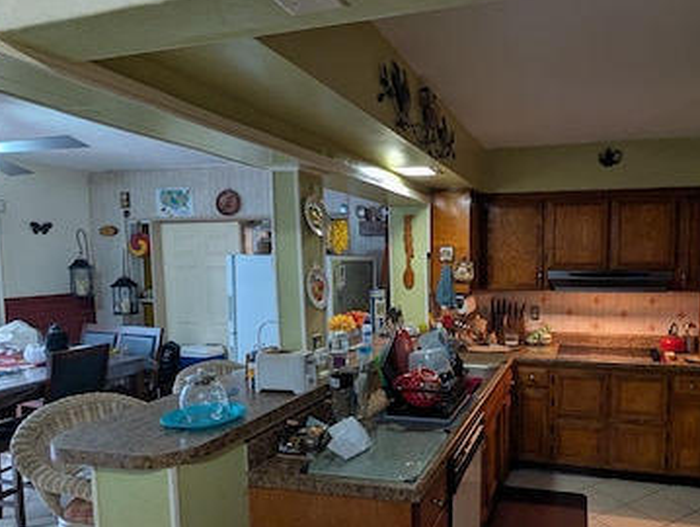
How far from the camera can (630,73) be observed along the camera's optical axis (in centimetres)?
252

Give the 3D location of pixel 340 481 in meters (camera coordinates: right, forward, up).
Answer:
(-0.02, 1.72, -0.71)

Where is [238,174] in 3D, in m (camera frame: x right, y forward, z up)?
(-1.05, 5.82, 0.86)

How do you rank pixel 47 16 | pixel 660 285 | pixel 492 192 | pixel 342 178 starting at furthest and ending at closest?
1. pixel 492 192
2. pixel 660 285
3. pixel 342 178
4. pixel 47 16

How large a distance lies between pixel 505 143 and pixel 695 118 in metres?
1.33

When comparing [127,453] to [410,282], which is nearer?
[127,453]

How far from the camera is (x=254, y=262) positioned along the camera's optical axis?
5016 mm

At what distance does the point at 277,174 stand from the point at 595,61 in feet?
5.20

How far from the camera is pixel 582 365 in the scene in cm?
362

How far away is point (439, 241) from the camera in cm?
428

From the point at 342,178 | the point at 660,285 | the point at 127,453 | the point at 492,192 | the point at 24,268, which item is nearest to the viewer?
the point at 127,453

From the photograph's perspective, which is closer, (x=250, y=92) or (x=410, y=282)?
(x=250, y=92)

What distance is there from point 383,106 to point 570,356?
253 centimetres

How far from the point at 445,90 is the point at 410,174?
2.40 feet

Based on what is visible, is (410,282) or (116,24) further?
(410,282)

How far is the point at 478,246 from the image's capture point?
4291 mm

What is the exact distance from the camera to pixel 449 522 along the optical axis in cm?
201

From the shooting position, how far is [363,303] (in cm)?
501

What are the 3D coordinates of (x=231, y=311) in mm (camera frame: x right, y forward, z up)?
(-1034, 5186, -463)

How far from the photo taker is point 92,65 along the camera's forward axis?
1.58 meters

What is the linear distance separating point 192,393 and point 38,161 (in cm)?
468

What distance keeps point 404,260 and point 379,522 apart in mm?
2884

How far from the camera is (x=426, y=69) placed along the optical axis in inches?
104
